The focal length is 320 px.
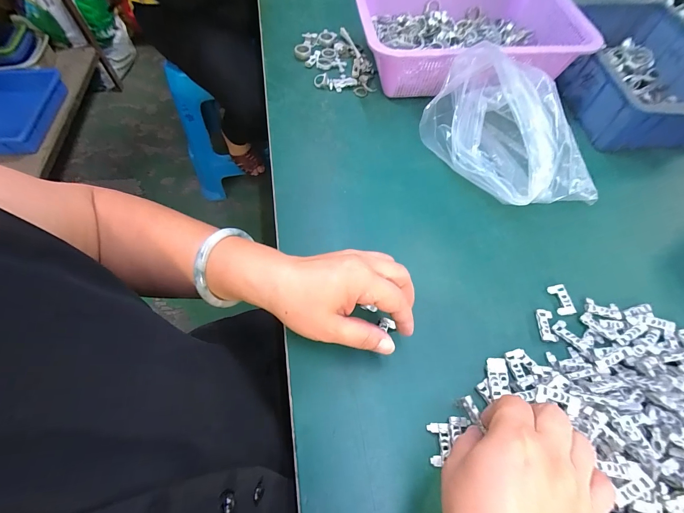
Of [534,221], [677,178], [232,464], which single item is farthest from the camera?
[677,178]

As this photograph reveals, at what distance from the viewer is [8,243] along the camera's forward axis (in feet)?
0.519

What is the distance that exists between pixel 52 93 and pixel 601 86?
1.670 m

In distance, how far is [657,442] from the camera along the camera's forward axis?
0.226m

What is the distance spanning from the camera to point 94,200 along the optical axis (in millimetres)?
272

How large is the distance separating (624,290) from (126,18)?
2130 mm

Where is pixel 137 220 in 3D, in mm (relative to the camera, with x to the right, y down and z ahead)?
(-177, -31, 272)

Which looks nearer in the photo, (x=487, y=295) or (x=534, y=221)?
(x=487, y=295)

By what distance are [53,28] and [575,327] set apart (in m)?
1.921

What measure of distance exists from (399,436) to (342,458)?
4.9 centimetres

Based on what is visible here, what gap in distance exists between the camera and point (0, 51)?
113.7 cm

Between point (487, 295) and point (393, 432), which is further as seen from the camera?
point (487, 295)

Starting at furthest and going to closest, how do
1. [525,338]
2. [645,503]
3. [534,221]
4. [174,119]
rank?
[174,119]
[534,221]
[525,338]
[645,503]

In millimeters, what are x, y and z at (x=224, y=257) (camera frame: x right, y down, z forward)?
(-94, 1, 251)

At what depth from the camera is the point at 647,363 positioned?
0.884 ft

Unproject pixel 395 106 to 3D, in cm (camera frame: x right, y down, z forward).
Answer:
(7.7, -21.6, 45.3)

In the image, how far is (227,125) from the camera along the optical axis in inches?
38.24

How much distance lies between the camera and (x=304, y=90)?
1.484ft

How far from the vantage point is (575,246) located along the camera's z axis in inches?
13.54

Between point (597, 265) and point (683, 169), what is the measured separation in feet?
0.730

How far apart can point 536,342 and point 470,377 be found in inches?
2.97

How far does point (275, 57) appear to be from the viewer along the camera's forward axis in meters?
0.486
